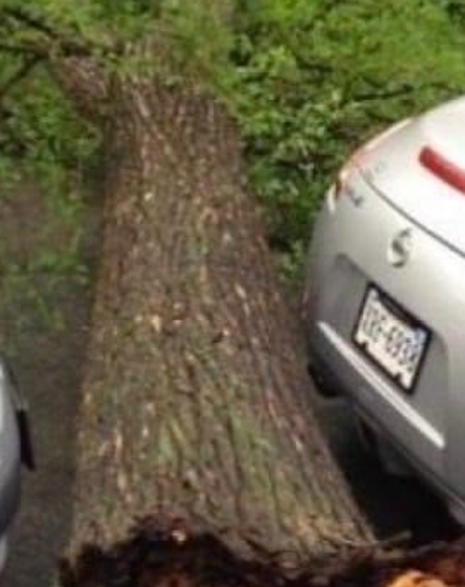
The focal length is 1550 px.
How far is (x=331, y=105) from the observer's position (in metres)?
5.02

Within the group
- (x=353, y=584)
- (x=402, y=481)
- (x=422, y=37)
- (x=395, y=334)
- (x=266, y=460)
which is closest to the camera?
(x=353, y=584)

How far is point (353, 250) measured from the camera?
369 cm

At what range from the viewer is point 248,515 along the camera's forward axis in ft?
8.59

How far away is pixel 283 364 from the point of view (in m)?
3.38

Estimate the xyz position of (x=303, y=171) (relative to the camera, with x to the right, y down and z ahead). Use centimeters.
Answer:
(23, -40, 505)

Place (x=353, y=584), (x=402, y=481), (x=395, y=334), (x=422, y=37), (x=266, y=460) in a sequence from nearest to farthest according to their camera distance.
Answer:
(x=353, y=584)
(x=266, y=460)
(x=395, y=334)
(x=402, y=481)
(x=422, y=37)

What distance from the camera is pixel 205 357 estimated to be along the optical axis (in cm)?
325

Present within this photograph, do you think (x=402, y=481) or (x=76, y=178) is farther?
(x=76, y=178)

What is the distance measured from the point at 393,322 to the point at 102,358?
65cm

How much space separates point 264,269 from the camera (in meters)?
3.91

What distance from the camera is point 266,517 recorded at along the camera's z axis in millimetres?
2613

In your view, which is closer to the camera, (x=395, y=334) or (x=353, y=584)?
(x=353, y=584)

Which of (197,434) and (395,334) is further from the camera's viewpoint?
(395,334)

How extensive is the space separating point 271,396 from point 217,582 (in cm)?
118

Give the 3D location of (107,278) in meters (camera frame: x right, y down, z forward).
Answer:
(-0.31, -0.04, 3.87)

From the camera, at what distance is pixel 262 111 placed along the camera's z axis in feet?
16.0

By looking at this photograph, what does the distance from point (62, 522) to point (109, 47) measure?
4.88ft

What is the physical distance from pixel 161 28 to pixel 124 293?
1.30 meters

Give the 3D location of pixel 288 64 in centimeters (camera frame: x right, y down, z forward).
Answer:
(18, -72, 485)

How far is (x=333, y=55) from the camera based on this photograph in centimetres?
501

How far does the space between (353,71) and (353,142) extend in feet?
0.76

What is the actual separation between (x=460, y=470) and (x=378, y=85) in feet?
6.75
